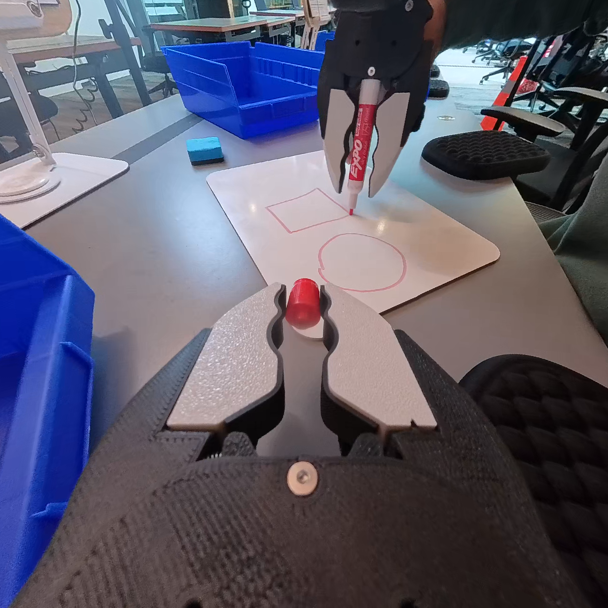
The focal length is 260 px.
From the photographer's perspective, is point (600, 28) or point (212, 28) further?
point (212, 28)

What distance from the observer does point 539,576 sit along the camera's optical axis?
1.64 inches

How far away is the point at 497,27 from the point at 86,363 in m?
0.473

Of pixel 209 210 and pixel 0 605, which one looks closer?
pixel 0 605

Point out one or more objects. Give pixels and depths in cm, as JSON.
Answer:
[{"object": "grey desk", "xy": [158, 250], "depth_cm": 26.2}, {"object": "drawn square", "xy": [307, 210], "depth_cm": 30.8}, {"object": "red cap", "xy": [302, 307], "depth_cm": 12.4}, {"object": "whiteboard", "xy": [444, 250], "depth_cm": 25.9}]

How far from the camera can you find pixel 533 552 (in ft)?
0.145

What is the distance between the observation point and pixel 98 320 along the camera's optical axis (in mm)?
205

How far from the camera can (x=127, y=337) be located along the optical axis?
19.5 centimetres

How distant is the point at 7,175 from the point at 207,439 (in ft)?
1.738

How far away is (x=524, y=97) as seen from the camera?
108.93 inches

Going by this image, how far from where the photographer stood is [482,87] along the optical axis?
3.539 metres

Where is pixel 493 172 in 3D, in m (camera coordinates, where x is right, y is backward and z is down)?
(0.268, -0.360, -0.185)

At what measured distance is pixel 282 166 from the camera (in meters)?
0.390

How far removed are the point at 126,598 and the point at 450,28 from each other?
405mm

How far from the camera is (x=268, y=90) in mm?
620

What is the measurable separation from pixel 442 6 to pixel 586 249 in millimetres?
255

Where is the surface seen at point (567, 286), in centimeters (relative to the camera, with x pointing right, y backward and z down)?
(23.7, -22.9, -1.6)

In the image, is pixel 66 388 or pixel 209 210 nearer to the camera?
pixel 66 388
